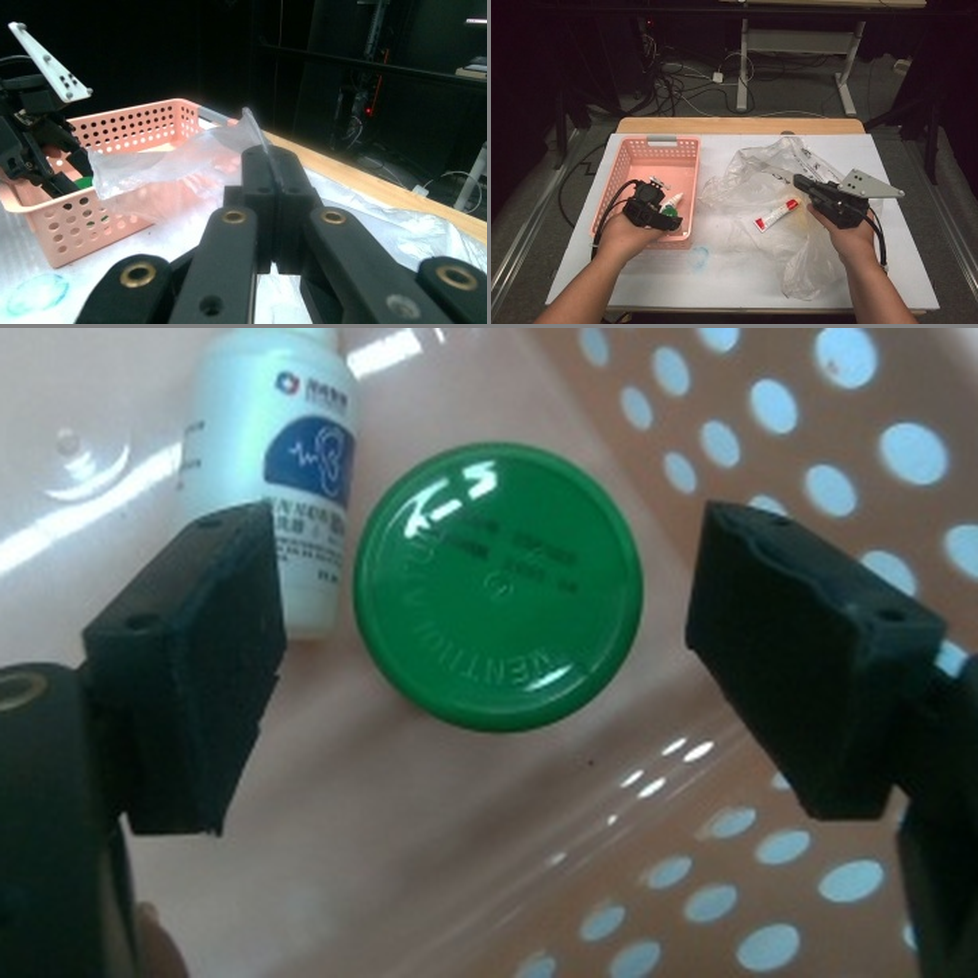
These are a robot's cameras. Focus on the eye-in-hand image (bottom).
**Need depth of the small white dropper bottle at (282, 412) from the camera. (in centimetres)**
11.8

**open gripper how much for the green cap at (497, 587)? (in centimetres)**
3.9

**What's the camera depth reading for the green cap at (497, 587)? (in centimetres)**
9.5

